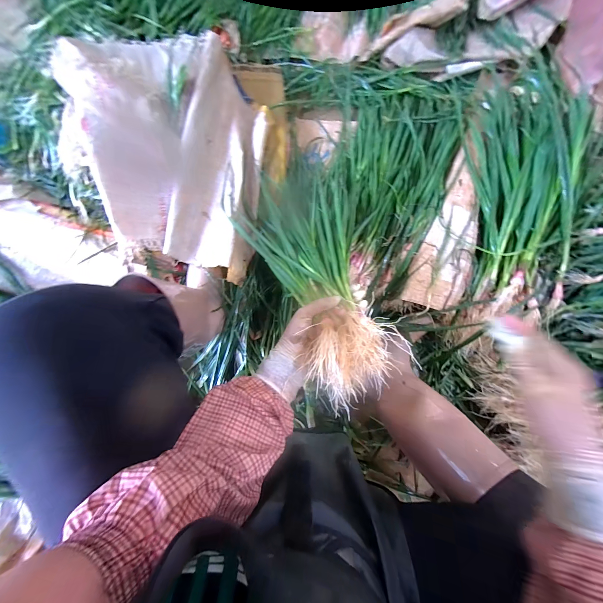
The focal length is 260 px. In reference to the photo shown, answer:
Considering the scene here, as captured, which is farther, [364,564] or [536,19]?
[536,19]

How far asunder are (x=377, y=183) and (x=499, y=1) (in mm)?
708

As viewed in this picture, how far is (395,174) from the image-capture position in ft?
2.07

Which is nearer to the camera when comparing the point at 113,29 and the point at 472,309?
the point at 472,309

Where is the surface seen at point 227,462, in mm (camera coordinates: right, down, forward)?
(-78, 171, 272)

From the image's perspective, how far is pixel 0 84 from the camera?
0.76m

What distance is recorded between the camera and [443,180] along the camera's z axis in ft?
1.93

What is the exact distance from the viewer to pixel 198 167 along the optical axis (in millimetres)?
631

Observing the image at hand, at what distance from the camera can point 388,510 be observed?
376mm

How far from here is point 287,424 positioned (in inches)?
13.36

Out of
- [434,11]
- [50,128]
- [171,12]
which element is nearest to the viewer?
[50,128]

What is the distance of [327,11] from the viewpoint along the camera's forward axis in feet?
2.55

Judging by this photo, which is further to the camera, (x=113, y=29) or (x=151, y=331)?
(x=113, y=29)

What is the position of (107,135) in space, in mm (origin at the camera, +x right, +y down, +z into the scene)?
(-428, -367, 566)

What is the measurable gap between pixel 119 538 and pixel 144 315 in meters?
0.19

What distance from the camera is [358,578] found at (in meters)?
0.23

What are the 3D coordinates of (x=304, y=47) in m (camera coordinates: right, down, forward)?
(0.008, -0.773, 0.779)

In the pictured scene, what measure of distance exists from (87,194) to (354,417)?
86.5 cm

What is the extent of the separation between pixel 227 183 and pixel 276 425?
57.3 centimetres

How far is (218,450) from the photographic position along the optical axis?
10.80 inches

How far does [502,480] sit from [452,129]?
71.5cm

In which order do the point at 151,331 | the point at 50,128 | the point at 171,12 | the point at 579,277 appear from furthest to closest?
the point at 171,12
the point at 50,128
the point at 579,277
the point at 151,331

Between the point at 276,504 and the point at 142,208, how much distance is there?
2.122 ft
